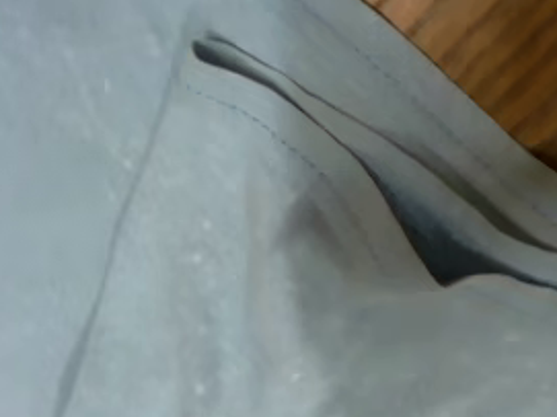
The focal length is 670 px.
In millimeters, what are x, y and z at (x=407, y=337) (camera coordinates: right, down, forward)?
(36, 36, 180)

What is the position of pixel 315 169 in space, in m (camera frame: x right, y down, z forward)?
(0.010, -0.010, 0.170)

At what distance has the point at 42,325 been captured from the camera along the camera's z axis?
0.220 m

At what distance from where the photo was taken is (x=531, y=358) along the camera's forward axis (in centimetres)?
17.1

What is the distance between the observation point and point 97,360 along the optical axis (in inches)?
8.60

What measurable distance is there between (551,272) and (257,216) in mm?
78

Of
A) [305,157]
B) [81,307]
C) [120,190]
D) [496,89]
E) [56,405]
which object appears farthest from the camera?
[56,405]

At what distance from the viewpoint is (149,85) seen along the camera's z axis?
6.94 inches

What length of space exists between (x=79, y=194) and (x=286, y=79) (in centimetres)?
7.1

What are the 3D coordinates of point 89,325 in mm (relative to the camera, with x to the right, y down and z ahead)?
(-58, 37, 214)

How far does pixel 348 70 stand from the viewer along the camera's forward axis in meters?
0.158

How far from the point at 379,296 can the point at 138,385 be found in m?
0.088

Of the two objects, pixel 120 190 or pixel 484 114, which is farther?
pixel 120 190

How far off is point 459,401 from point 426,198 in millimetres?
63

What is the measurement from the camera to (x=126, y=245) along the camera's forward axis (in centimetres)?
19.8

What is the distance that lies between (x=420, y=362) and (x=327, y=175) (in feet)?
0.195

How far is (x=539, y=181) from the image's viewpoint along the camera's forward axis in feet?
0.502

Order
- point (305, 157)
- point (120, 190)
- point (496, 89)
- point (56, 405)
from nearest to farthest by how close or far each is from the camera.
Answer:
point (496, 89), point (305, 157), point (120, 190), point (56, 405)

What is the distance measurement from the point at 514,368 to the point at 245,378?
0.263ft

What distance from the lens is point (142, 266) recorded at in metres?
0.198

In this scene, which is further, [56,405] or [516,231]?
[56,405]

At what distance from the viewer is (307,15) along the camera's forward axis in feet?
0.515

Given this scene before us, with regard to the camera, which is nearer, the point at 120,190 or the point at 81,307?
the point at 120,190
